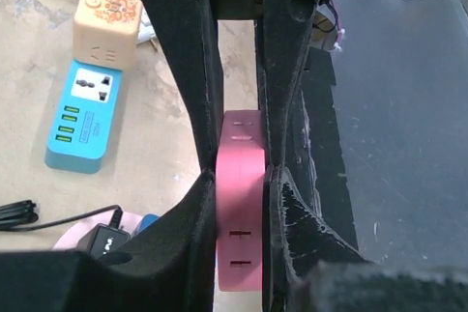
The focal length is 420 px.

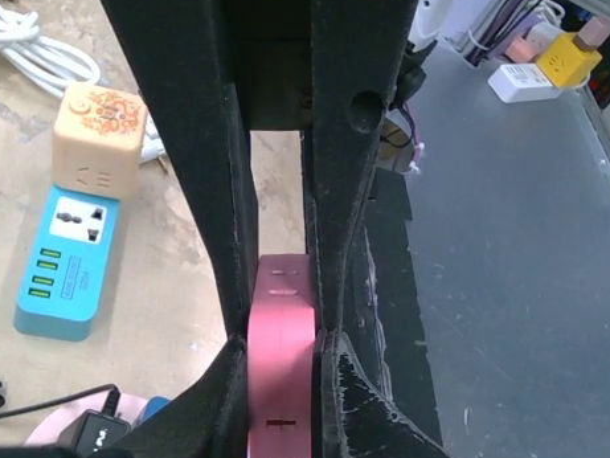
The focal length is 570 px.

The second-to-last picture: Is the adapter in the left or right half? left
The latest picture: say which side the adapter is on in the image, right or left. left
